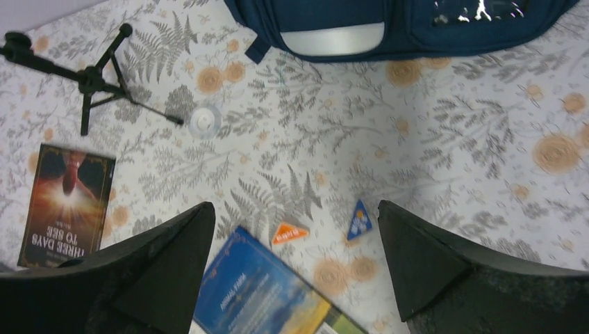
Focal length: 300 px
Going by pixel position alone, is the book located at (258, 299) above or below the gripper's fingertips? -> below
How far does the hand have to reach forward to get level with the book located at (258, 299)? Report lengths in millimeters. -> 38 mm
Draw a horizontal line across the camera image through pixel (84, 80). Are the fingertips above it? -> no
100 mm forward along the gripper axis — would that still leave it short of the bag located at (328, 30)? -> yes
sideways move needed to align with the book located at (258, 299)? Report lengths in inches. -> 1.9 in left
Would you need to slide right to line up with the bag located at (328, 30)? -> yes
